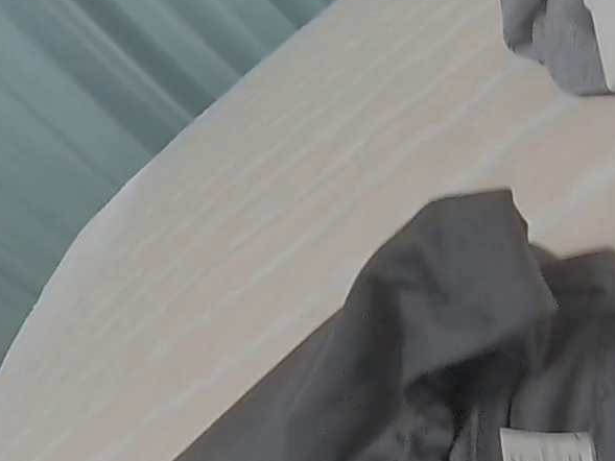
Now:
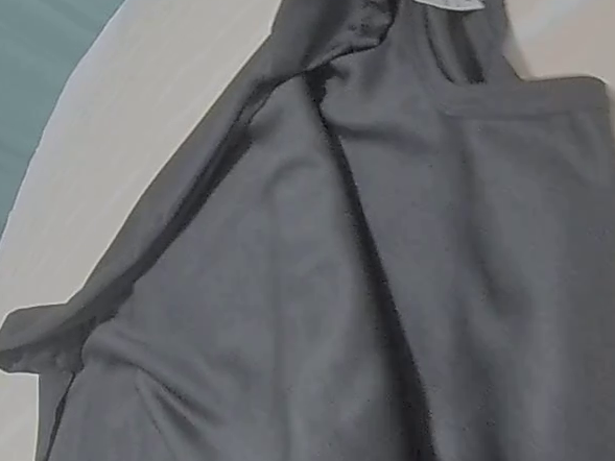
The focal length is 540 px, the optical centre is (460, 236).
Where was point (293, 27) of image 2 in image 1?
[318, 434]
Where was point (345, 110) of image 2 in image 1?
out of view
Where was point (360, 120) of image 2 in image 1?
out of view
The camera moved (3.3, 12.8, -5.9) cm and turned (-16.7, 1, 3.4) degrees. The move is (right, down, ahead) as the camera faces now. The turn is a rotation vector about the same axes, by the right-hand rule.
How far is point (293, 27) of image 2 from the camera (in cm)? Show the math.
In image 1: (318, 434)
Lens distortion: too large to triangulate
Estimated depth ≈ 26.6 cm
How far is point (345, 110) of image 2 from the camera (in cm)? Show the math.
In image 1: out of view, so can't triangulate
Estimated depth ≈ 25.3 cm
